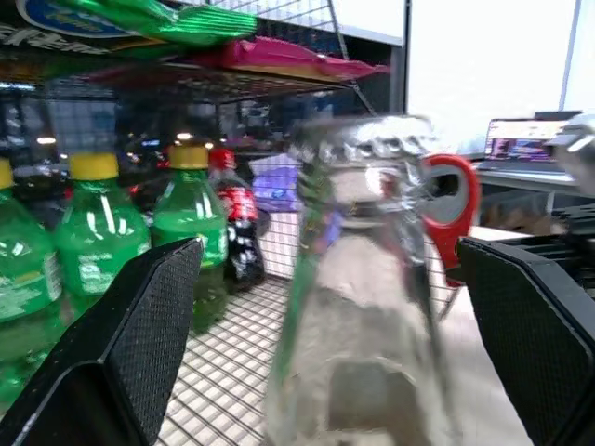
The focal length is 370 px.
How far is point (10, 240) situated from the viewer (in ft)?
0.705

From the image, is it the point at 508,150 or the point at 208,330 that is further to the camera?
the point at 508,150

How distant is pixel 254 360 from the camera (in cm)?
27.8

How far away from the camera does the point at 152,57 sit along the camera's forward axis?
0.608 feet

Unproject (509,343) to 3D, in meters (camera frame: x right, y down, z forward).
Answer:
(0.045, 0.026, 0.077)

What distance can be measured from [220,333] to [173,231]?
3.86 inches

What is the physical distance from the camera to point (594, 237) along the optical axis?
186 millimetres

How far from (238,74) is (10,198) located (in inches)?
6.27

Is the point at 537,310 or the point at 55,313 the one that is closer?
the point at 537,310

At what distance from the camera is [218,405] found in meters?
0.232

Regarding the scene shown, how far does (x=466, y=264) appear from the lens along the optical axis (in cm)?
9.9

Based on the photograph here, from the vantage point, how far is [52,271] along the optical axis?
0.230 metres

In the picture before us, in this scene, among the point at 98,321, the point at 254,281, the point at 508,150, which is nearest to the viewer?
the point at 98,321

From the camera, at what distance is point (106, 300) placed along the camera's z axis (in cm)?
6.7

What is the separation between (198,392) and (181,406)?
0.015 metres

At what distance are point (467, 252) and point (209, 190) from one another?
9.72 inches

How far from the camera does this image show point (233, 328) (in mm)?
324

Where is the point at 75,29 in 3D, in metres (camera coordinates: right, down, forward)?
(-0.086, -0.075, 0.140)

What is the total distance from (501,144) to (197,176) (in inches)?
54.69

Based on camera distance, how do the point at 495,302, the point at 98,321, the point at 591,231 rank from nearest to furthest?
the point at 98,321 < the point at 495,302 < the point at 591,231

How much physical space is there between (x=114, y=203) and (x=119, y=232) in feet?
0.069

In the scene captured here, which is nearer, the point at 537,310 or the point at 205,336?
the point at 537,310

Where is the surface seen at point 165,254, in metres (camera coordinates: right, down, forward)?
(-0.029, 0.007, 0.080)
